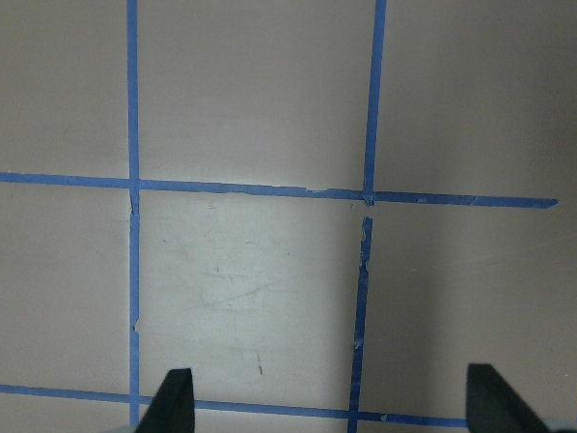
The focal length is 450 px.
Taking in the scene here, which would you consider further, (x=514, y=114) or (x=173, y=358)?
(x=173, y=358)

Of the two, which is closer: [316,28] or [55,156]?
[316,28]

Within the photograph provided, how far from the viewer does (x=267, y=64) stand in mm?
440

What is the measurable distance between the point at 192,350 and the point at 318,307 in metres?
0.146

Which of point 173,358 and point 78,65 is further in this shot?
point 173,358

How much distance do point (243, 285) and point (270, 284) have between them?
0.029 metres

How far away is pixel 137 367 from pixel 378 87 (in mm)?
392

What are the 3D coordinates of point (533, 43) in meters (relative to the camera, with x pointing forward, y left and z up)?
(0.422, -0.233, 0.164)

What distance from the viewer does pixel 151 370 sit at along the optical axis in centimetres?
49.4

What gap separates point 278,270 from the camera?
0.469 metres

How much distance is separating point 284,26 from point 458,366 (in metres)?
0.391

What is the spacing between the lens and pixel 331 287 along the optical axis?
0.468 m

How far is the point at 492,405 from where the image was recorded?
4.91 inches

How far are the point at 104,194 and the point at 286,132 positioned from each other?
0.200 m

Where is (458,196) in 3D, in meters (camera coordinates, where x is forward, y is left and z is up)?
(0.447, -0.171, 0.020)

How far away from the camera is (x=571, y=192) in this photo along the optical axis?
0.440 m

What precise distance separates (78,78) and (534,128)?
45.4cm

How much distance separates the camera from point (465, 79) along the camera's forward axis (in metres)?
0.431

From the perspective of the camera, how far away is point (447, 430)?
484 mm

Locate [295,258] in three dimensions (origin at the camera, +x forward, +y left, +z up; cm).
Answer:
(46.6, -0.8, -4.4)

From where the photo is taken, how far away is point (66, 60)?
45.1 centimetres
